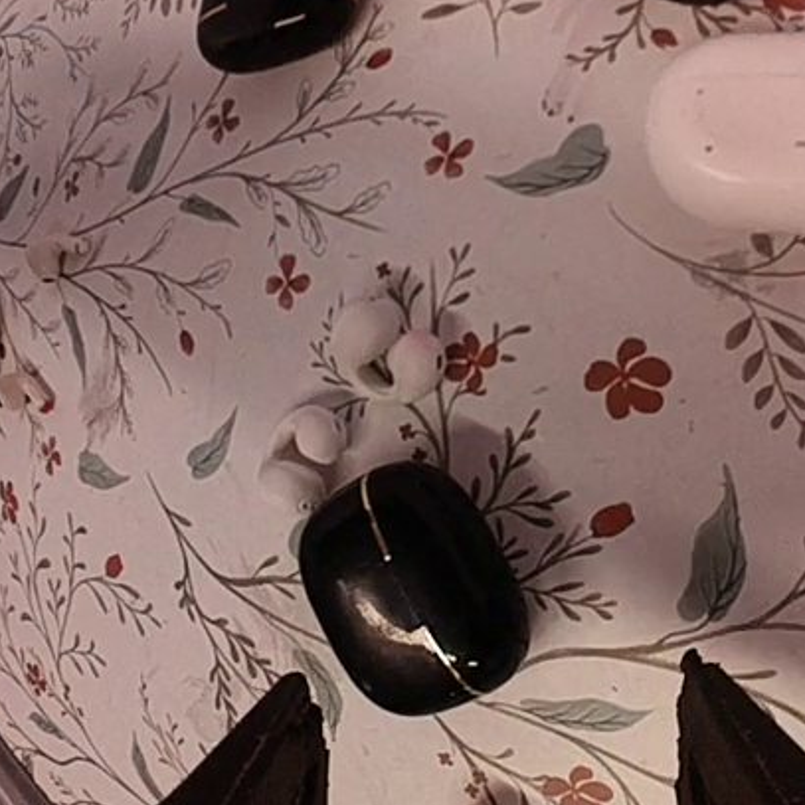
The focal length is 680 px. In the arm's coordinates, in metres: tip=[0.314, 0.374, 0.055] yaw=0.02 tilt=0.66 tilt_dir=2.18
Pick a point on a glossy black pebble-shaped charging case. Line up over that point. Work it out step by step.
Glossy black pebble-shaped charging case: pixel (416, 598)
Spot straight below the gripper: (585, 621)
Error right in the image ≈ -0.027 m
Error up in the image ≈ 0.010 m
Image right, in the arm's axes = (cos(yaw), sin(yaw)) = (cos(0.02), sin(0.02)) = (1.000, 0.020)
Image up, in the arm's axes = (-sin(yaw), cos(yaw)) = (-0.020, 1.000)
Move = error right × image right + error up × image up = -0.027 × (1.000, 0.020) + 0.010 × (-0.020, 1.000) = (-0.027, 0.009) m
Goal = tip + move = (0.314, 0.374) + (-0.027, 0.009) = (0.287, 0.383) m
Length of the move = √((-0.027)² + 0.009²) = 0.028 m
Lined up to begin with (within 0.02 m)? 0.028 ≥ 0.02, so no
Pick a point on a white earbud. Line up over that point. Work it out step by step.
White earbud: pixel (311, 432)
Spot straight below the gripper: (585, 621)
Error right in the image ≈ -0.062 m
Error up in the image ≈ 0.042 m
Image right, in the arm's axes = (cos(yaw), sin(yaw)) = (cos(0.02), sin(0.02)) = (1.000, 0.020)
Image up, in the arm's axes = (-sin(yaw), cos(yaw)) = (-0.020, 1.000)
Move = error right × image right + error up × image up = -0.062 × (1.000, 0.020) + 0.042 × (-0.020, 1.000) = (-0.063, 0.041) m
Goal = tip + move = (0.314, 0.374) + (-0.063, 0.041) = (0.251, 0.415) m
Length of the move = √((-0.063)² + 0.041²) = 0.075 m
Lined up to begin with (within 0.02 m)? 0.075 ≥ 0.02, so no
